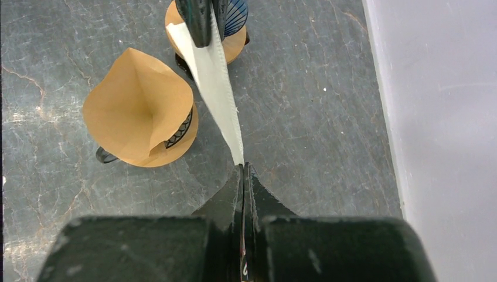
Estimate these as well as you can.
Input: With the gripper opened to 6.7 centimeters, will the brown filter @ [140, 116] fit between the fingers?
Output: Nope
